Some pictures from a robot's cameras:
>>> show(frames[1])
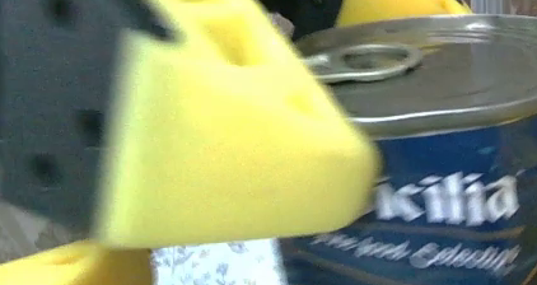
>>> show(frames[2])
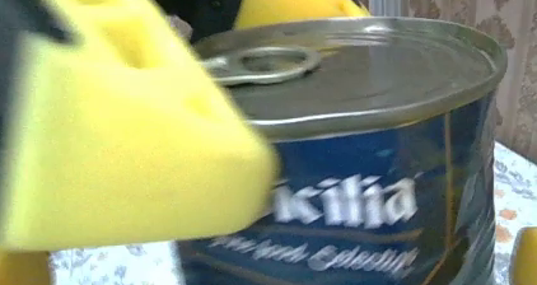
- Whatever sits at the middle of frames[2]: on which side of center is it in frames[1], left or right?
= right
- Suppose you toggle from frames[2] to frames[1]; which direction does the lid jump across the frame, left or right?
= right
